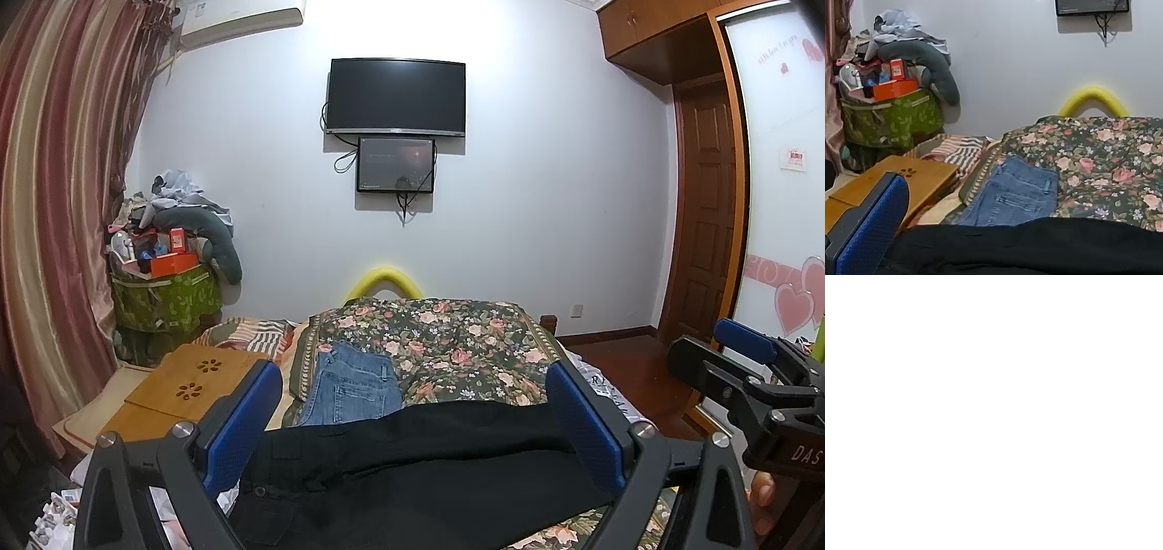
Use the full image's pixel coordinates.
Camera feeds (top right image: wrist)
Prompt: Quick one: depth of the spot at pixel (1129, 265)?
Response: 40 centimeters

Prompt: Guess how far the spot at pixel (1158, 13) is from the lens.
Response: 133 centimeters

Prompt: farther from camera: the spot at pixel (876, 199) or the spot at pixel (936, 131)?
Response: The spot at pixel (936, 131)

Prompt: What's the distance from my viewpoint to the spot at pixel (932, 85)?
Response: 188 centimeters

